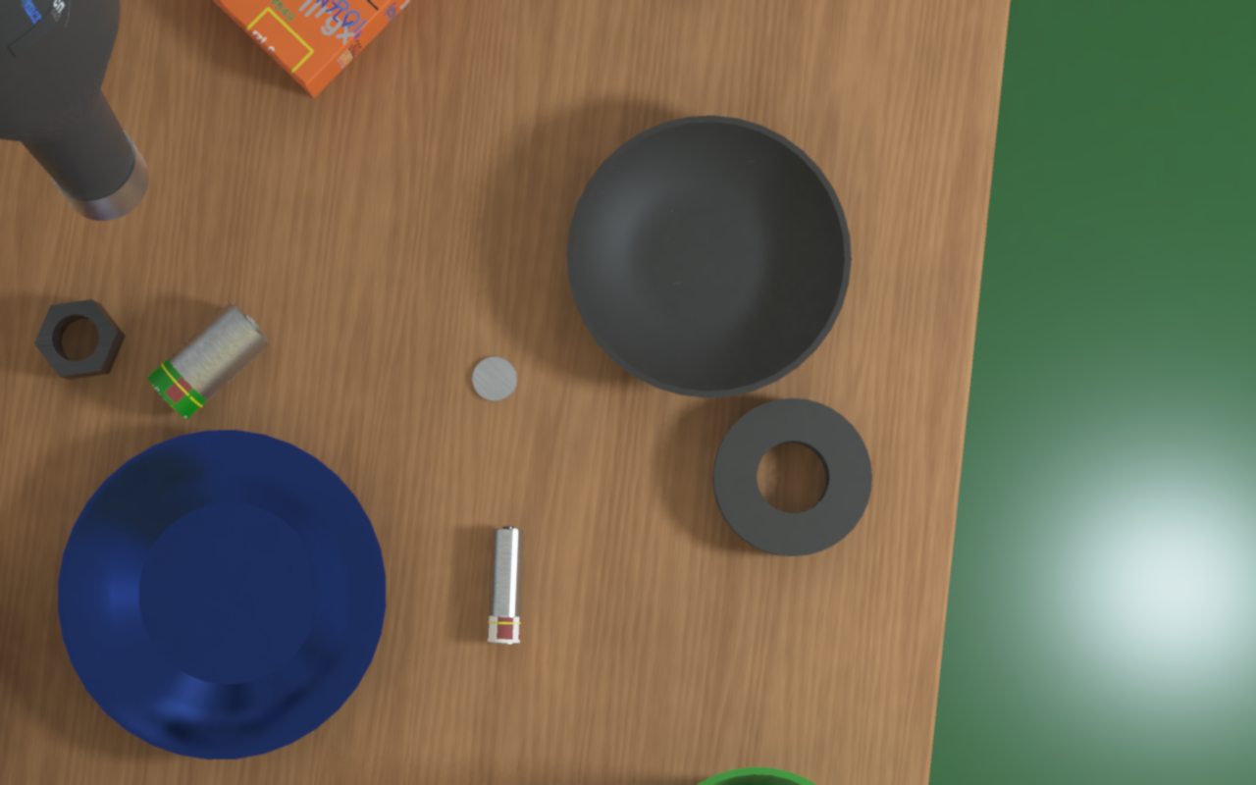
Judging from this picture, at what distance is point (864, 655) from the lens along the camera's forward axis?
983mm

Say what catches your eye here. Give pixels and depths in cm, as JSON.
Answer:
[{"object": "bowl", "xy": [708, 256], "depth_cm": 99.3}, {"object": "coin", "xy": [495, 379], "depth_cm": 99.0}]

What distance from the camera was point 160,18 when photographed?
1.00m

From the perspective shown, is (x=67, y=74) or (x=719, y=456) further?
(x=719, y=456)

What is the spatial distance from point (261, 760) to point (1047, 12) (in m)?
0.93

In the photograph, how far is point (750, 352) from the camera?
0.98 meters

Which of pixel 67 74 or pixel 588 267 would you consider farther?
pixel 588 267

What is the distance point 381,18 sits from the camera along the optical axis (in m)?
0.99

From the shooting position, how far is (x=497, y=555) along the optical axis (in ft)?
3.19

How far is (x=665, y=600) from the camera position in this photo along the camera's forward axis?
0.98 meters

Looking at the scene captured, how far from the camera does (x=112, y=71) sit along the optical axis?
3.290ft

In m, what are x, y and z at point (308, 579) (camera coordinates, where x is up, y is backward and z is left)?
(-0.083, -0.982, 0.142)

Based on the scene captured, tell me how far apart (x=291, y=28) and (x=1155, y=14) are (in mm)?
864

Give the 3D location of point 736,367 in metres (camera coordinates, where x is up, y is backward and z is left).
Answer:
(0.011, -0.978, -0.048)

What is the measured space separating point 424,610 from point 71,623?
0.15 meters

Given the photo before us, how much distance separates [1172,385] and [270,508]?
2.784ft

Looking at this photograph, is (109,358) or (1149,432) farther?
(1149,432)

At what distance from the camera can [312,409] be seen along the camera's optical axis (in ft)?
3.25
